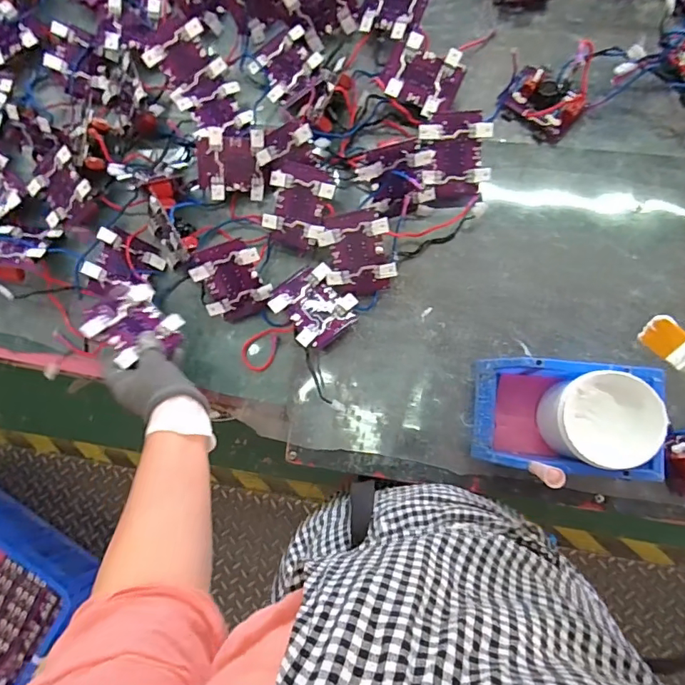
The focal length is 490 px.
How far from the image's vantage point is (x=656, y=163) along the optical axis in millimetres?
601

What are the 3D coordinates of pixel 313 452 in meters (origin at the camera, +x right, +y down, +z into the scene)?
(-0.036, 0.137, 0.606)

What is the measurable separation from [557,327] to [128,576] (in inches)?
20.34

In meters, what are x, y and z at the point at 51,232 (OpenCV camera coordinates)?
(-0.396, -0.150, 0.662)

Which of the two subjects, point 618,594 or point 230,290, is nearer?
point 618,594

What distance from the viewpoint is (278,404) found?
62.3 cm

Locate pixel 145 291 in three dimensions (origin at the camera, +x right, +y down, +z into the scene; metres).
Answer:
(-0.240, -0.062, 0.594)

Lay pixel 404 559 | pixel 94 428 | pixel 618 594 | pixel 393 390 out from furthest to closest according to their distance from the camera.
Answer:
pixel 94 428 → pixel 393 390 → pixel 618 594 → pixel 404 559

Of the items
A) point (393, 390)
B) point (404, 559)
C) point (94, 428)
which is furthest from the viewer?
point (94, 428)

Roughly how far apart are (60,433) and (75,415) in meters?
0.07

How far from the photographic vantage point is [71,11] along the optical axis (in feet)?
2.40

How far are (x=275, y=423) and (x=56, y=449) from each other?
1.15m

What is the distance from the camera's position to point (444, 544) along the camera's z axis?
32.3 cm

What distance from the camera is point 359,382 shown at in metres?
0.61

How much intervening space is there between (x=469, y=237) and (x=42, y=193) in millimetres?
579

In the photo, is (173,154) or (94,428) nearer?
(173,154)

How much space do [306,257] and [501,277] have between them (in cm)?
25.2

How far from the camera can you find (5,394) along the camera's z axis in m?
1.46

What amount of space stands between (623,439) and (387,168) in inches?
15.26

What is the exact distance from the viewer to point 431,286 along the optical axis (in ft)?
2.02

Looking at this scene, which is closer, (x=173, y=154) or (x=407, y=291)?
(x=407, y=291)

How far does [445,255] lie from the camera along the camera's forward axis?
61.8 centimetres

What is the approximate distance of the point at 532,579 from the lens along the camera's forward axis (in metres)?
0.34
